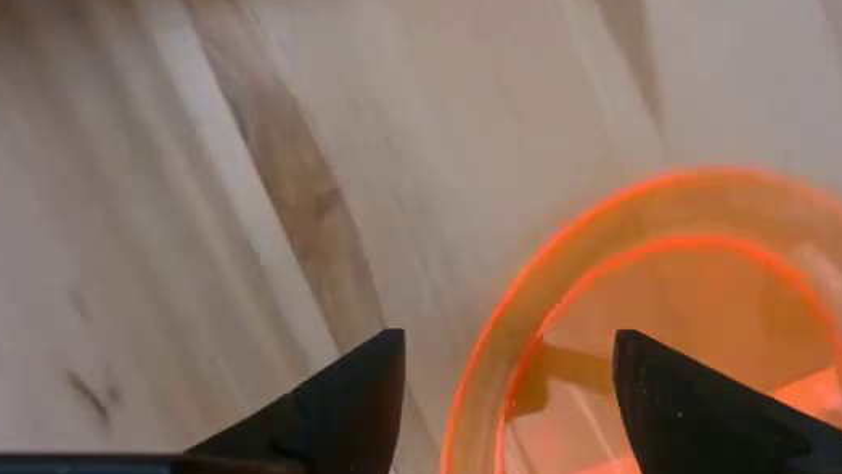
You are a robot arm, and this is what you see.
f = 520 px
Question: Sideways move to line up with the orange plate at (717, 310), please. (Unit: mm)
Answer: About 64 mm to the right.

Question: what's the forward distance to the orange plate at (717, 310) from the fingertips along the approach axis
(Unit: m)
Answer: 0.045 m or so.

